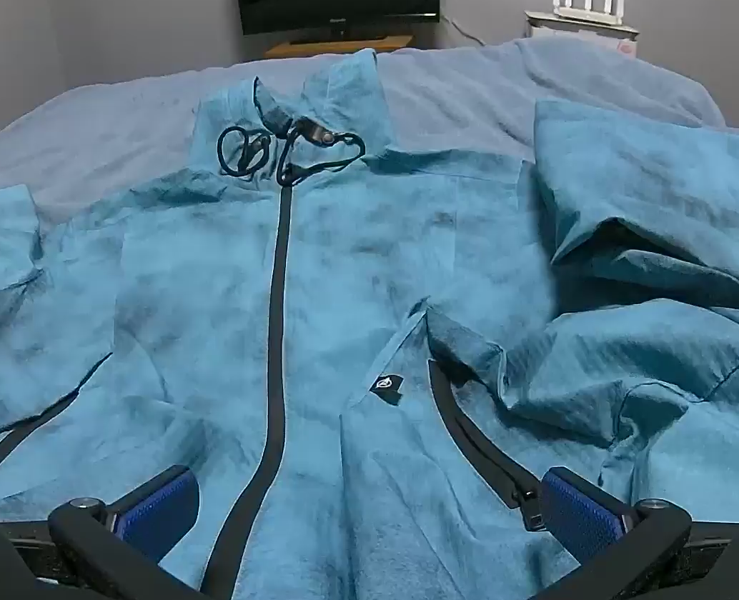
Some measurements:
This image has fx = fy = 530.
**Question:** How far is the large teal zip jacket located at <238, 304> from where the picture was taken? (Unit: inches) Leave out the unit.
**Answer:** 18.9

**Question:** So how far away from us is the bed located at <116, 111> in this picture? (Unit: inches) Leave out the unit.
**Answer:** 41.6

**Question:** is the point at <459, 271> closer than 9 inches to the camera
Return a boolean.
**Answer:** false

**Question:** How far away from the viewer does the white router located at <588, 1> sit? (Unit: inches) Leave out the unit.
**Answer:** 70.6

